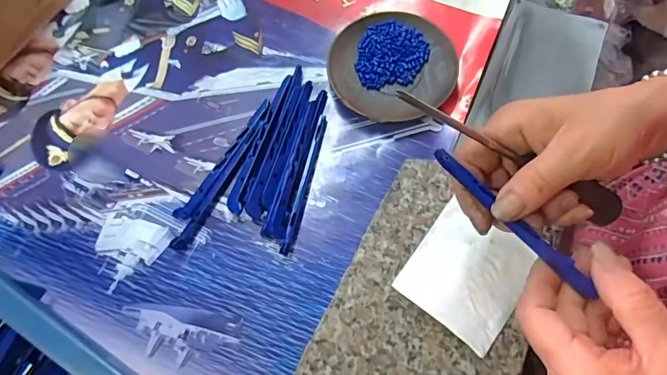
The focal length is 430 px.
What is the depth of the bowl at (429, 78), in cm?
38.8
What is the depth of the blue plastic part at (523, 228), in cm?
24.0
